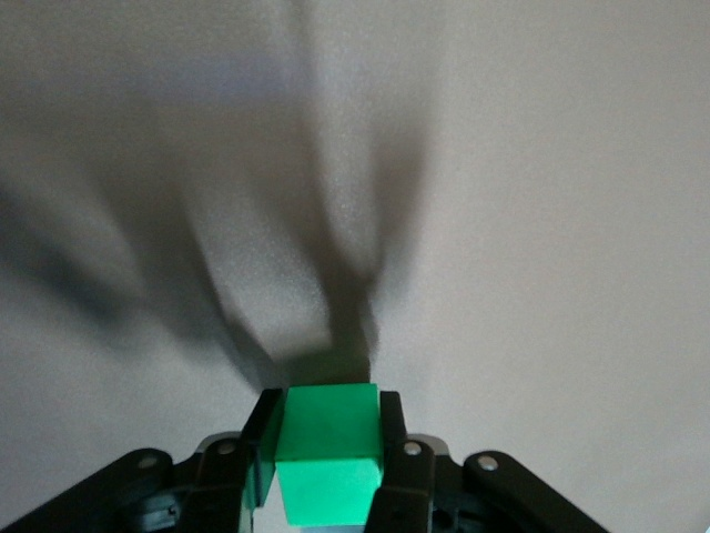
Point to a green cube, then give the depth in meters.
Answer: (327, 450), 0.13 metres
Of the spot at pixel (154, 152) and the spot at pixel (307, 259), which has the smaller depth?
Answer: The spot at pixel (154, 152).
